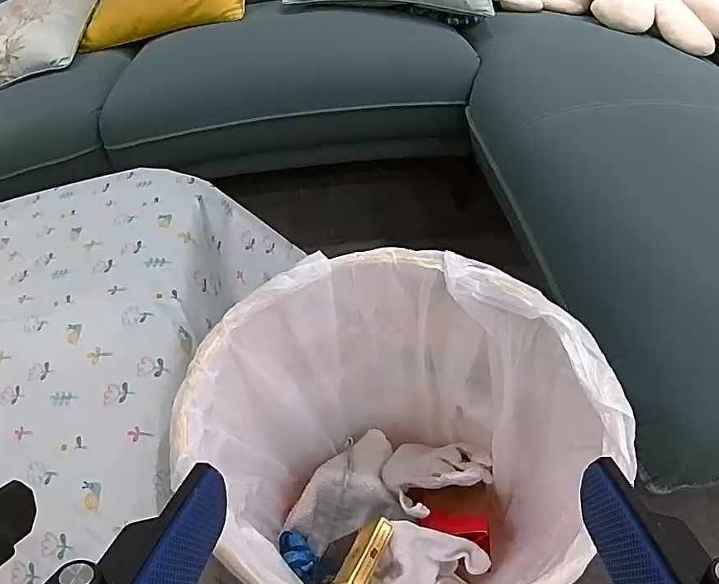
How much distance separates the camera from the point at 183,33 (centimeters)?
94.4 centimeters.

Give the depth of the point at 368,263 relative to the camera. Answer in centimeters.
34.8 centimeters.

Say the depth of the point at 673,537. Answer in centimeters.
7.3 centimeters.

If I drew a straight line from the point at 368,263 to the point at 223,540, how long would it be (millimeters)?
203 millimeters.

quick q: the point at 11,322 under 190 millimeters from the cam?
No.

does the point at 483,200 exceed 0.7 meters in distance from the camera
Yes.

